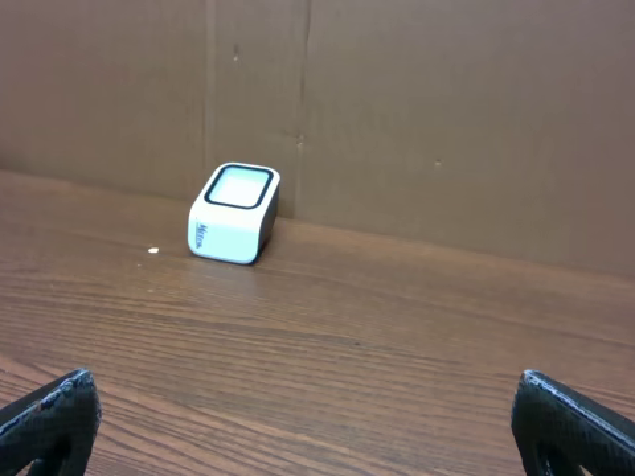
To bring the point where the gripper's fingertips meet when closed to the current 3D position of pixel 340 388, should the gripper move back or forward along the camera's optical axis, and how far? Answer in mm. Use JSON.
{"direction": "forward", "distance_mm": 258}

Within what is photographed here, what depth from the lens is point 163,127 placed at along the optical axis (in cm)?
65.6

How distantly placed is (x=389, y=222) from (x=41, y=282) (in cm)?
45.0

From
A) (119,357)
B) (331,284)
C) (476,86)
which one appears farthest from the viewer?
(476,86)

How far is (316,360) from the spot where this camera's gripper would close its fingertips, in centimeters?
29.5

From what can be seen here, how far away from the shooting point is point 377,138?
0.595m

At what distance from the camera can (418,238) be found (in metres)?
0.639

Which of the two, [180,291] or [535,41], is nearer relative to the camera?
[180,291]

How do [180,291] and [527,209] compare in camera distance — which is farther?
[527,209]

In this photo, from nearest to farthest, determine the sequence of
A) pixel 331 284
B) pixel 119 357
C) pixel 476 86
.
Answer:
pixel 119 357 → pixel 331 284 → pixel 476 86

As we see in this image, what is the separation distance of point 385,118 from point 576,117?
0.232m

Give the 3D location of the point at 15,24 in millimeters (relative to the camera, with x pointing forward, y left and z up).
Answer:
(644, 470, 333)

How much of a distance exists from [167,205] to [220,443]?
456 mm

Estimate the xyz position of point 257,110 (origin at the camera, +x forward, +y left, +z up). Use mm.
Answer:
(614, 87, 184)

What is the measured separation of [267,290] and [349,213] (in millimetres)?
223

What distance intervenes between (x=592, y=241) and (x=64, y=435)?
65.9 cm

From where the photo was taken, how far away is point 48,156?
0.722 m

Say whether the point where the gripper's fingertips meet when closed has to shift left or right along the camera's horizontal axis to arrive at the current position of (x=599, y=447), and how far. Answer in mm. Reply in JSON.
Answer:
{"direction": "right", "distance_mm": 48}

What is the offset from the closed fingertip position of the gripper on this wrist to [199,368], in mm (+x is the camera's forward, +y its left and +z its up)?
(259, 95, -74)

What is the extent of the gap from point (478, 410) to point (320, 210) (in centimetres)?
37.8

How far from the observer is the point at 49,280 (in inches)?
17.55

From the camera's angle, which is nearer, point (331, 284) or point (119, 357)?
point (119, 357)

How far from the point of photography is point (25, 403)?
0.073 metres

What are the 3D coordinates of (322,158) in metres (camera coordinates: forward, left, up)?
(0.623, -0.006, 0.116)

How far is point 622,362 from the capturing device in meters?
0.421

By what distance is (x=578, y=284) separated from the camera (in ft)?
1.844

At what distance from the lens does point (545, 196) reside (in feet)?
1.897
